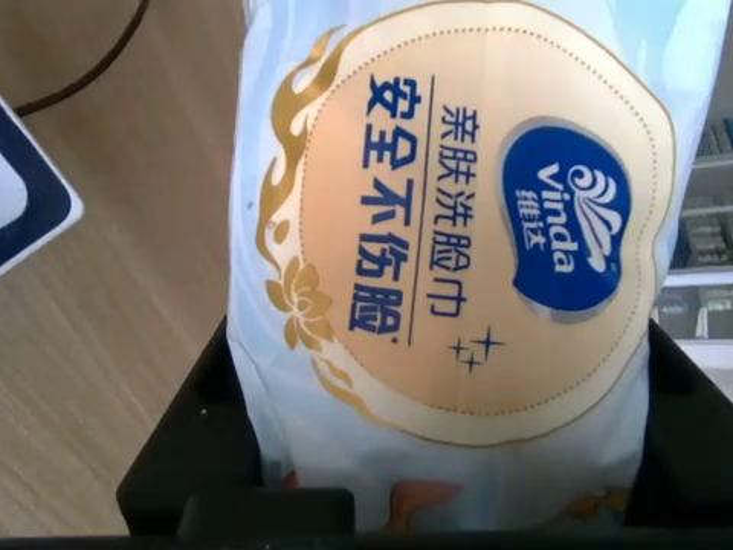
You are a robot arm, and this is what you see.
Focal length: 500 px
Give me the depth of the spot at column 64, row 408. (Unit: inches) 11.1 in
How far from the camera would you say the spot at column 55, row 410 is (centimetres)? 27.8 cm
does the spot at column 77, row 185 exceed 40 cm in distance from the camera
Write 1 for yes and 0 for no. 0
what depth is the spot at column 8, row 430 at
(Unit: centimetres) 25.7 cm
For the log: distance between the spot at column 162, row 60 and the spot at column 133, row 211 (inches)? 4.3 in
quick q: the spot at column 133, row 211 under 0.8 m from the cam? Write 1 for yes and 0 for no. 1
